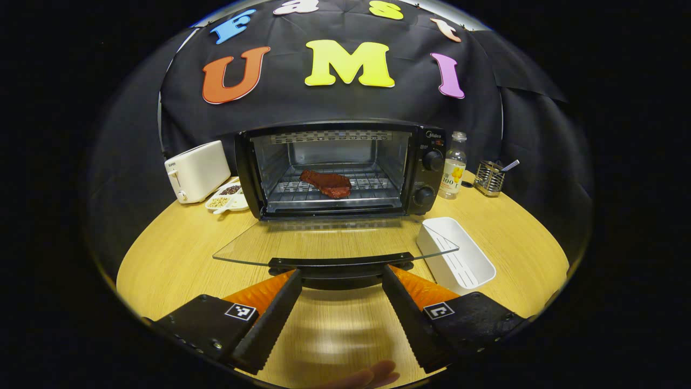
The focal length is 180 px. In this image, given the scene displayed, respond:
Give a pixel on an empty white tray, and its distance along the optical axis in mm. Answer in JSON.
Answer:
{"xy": [459, 259], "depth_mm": 206}

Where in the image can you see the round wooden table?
(173,254)

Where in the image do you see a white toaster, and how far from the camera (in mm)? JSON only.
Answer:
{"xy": [197, 170], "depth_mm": 330}

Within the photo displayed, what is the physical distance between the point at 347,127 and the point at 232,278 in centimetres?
29.4

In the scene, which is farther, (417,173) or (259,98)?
(259,98)

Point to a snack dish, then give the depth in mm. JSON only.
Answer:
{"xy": [229, 195], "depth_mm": 380}

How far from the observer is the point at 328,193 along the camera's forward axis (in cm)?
30.2

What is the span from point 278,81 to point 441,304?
698 mm

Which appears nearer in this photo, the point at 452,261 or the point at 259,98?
the point at 452,261

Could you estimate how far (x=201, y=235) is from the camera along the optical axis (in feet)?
0.86

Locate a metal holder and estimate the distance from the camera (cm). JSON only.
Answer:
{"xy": [490, 177], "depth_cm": 36.4}

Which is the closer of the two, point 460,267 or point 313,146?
point 460,267

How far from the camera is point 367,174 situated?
0.41 metres

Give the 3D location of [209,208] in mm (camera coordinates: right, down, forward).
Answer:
(-328, 29, 331)

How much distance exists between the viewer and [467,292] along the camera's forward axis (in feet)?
0.42

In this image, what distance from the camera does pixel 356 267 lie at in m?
0.14

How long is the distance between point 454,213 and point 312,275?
1.101 ft

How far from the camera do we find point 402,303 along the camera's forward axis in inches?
3.46

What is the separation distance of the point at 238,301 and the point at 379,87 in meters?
0.69

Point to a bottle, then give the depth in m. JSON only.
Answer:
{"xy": [453, 173], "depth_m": 0.339}

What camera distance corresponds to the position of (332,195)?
0.30 m

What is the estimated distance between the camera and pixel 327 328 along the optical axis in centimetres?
13.8

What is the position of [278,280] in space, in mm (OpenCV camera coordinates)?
(-50, 73, 115)
